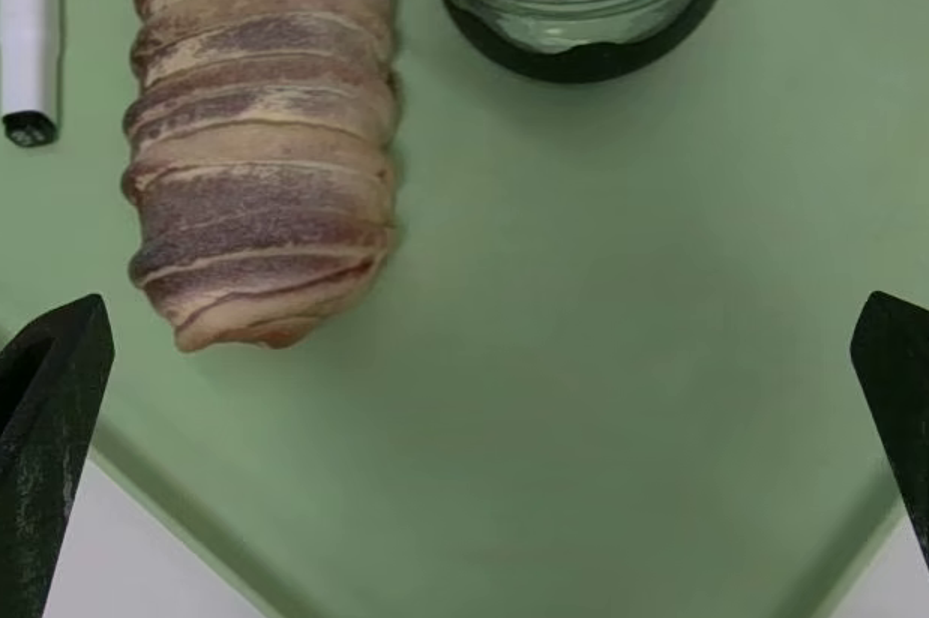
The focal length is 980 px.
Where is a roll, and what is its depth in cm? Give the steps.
Position in the image: (263, 78)
Endpoints: (138, 87), (396, 87)
Apparent size = 396 − 138 = 258 px
Physical size ≈ 6.4 cm
Depth = focal length × physical size / apparent size = 980 × 6.4 / 258 = 24.3 cm
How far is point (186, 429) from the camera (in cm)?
26.0
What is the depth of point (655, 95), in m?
0.255
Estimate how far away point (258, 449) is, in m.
0.255
